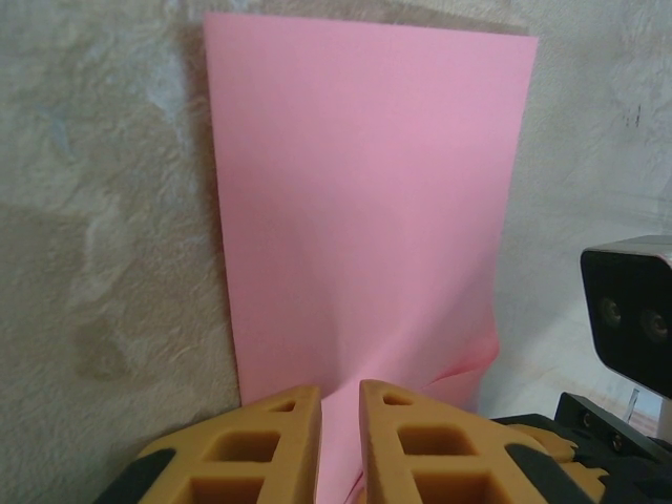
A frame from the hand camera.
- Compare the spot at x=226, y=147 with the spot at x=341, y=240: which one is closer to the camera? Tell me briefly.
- The spot at x=226, y=147, it seems.
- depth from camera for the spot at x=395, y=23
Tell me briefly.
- Close to 7.8 centimeters.
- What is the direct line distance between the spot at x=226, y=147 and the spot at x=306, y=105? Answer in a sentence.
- They're about 1.7 centimeters apart.
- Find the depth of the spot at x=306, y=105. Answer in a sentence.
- The depth is 7.0 centimeters.
